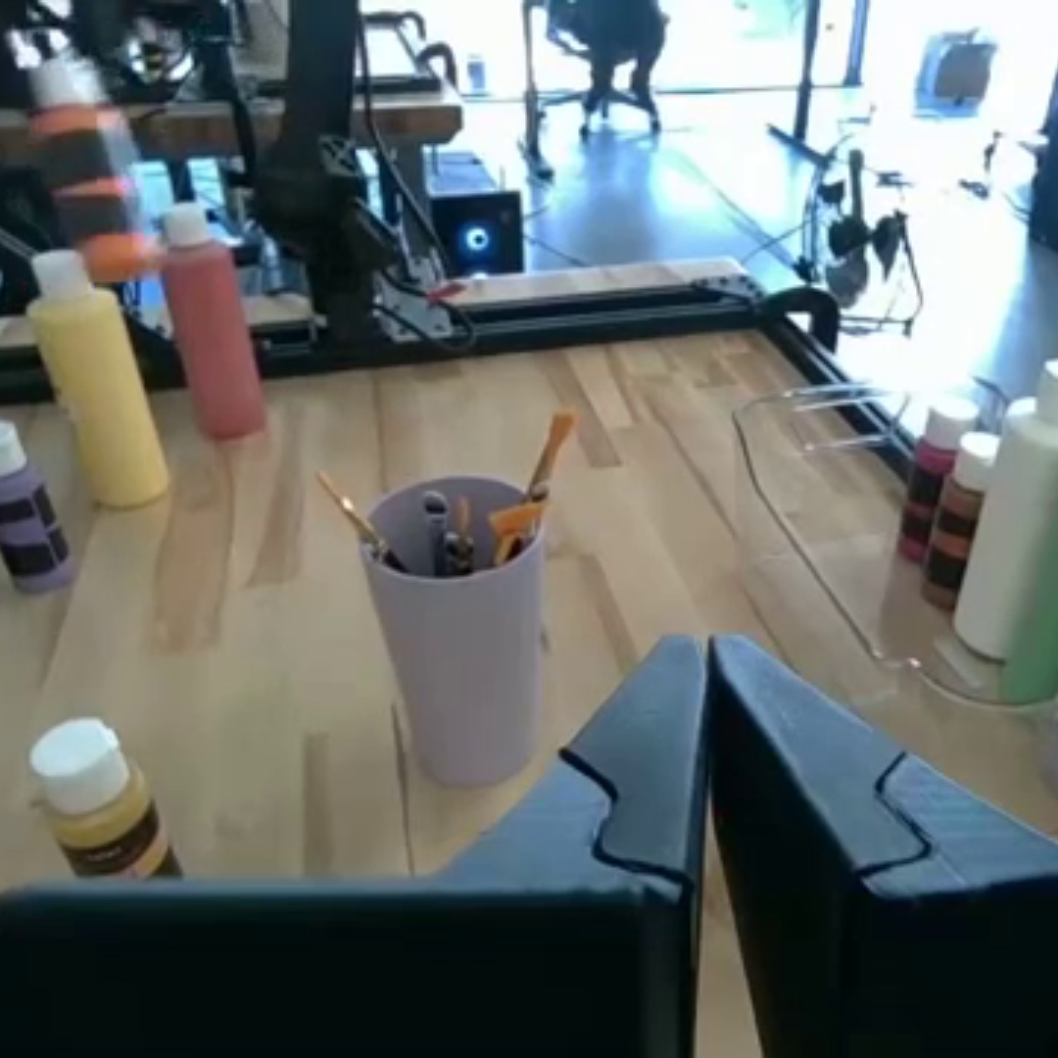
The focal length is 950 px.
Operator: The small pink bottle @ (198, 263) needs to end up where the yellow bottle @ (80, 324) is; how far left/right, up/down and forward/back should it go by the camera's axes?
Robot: 3.4cm left, then 5.8cm down, then 7.9cm back.
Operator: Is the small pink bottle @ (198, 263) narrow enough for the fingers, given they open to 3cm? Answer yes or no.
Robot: No.
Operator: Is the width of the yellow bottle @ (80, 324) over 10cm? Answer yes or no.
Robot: No.
